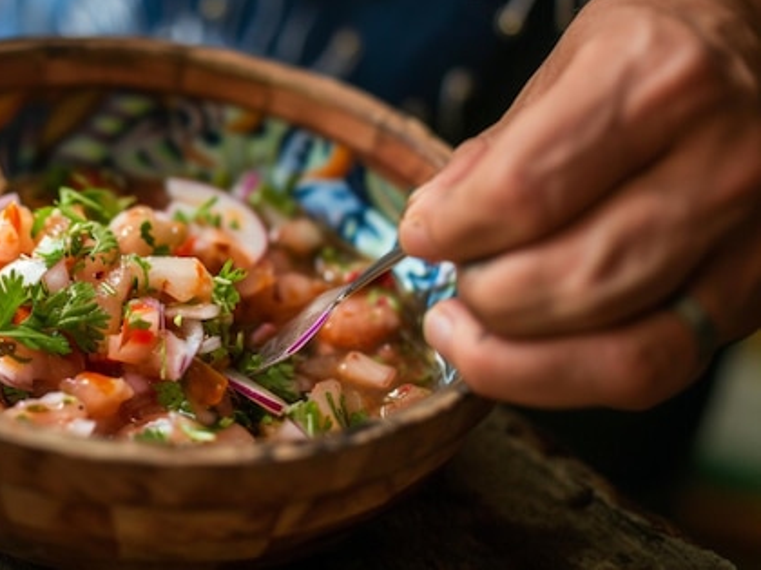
What is the longest dimension of the white onion slice at (227, 212)?
The actual length of the white onion slice at (227, 212) is close to 3.9 centimetres.
Given the white onion slice at (227, 212) and the parsley sprig at (46, 313), return the one farther from the camera.
Seen from the camera, of the white onion slice at (227, 212) and the parsley sprig at (46, 313) the further one is the white onion slice.
What is the distance between the camera and the metal fork at (321, 312)?
Relative to the camera, the metal fork at (321, 312) sits at a depth of 51.5 centimetres.
